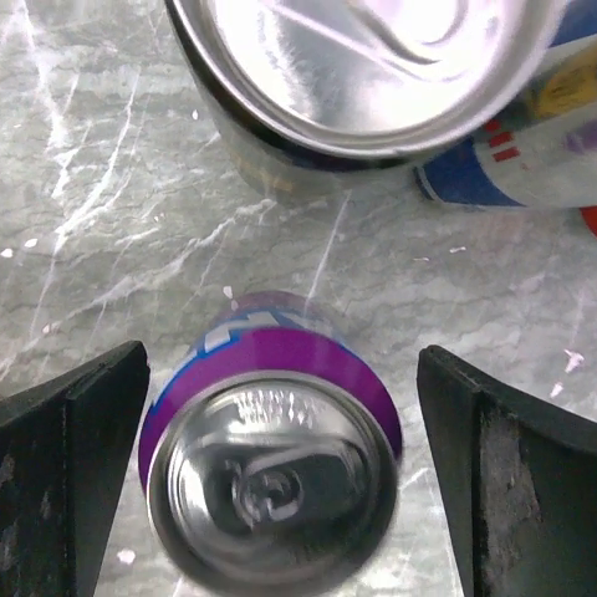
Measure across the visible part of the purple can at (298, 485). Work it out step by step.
True span ≈ 6.0 cm
Edges: (167, 385), (378, 547)
Span in the image = √((378 - 167)² + (547 - 385)²) = 266 px
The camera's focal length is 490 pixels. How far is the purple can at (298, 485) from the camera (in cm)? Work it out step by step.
Distance = focal length · true span / span in the image = 490 · 6.0 / 266 = 11.1 cm
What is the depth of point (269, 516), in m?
0.102
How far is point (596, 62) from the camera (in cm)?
9.5
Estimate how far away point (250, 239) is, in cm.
21.1
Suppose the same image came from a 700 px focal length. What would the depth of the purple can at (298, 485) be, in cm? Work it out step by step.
Distance = focal length · true span / span in the image = 700 · 6.0 / 266 = 15.8 cm
